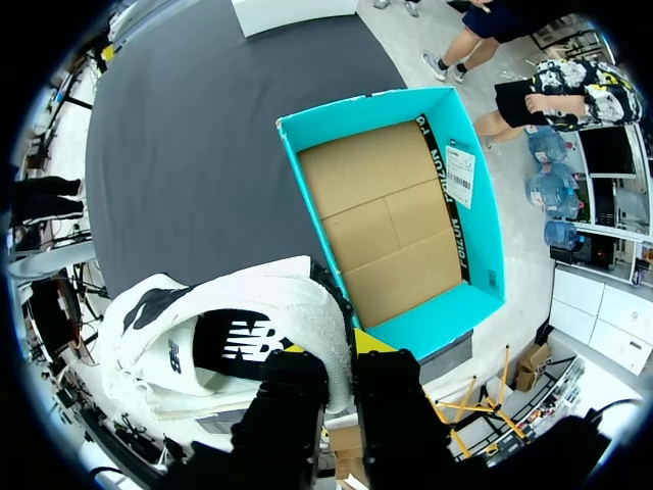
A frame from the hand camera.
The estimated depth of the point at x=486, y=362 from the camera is 63.4 in.
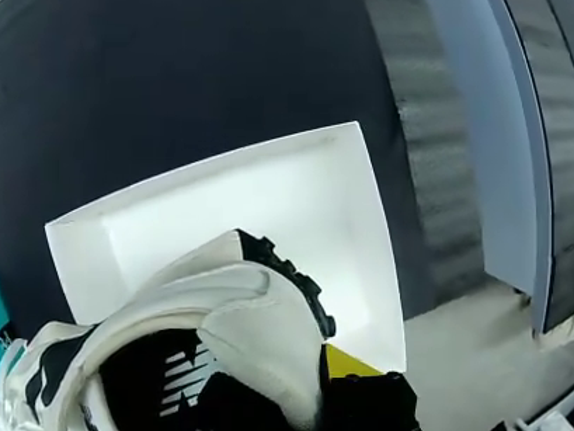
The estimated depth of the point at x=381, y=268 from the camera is 11.8 in.
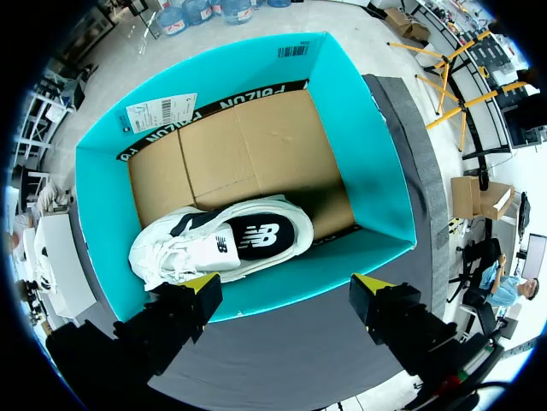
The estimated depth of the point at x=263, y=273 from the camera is 8.8 in.
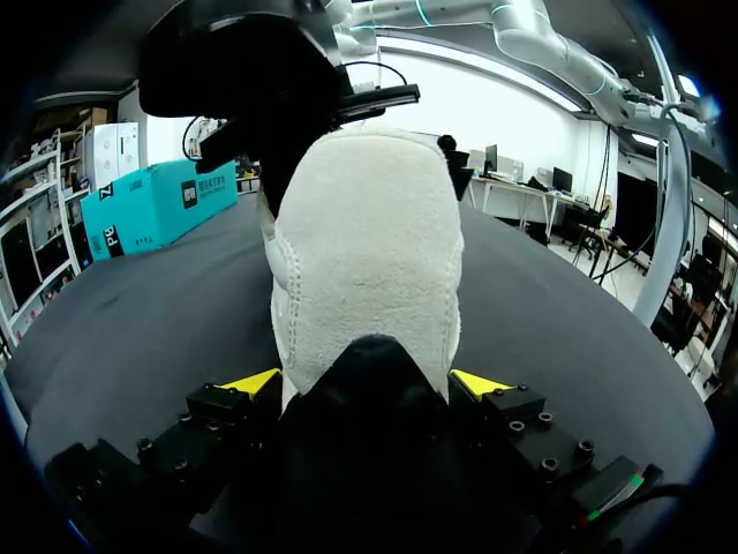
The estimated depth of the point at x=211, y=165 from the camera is 4.4 in.
